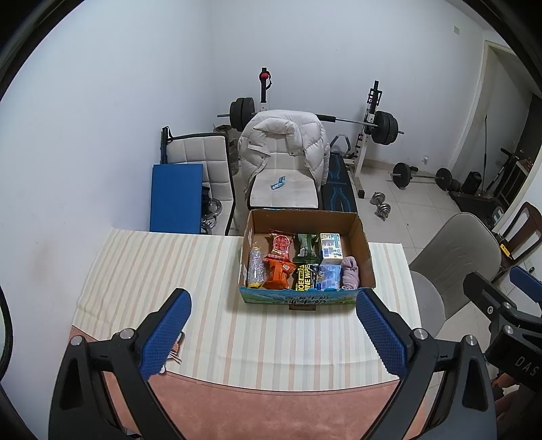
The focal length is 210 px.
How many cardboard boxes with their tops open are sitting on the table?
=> There is one open cardboard box on the table.
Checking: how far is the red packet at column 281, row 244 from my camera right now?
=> approximately 58.4 cm
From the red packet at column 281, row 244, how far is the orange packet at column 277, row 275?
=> approximately 10.2 cm
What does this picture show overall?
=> A robot gripper's view of a striped table holding an open box of assorted packets, with chairs and weightlifting equipment in the room behind it.
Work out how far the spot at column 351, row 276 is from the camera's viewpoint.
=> approximately 51.2 cm
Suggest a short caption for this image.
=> Box of packets in a home gym
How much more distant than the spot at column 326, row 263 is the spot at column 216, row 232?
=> approximately 47.5 cm
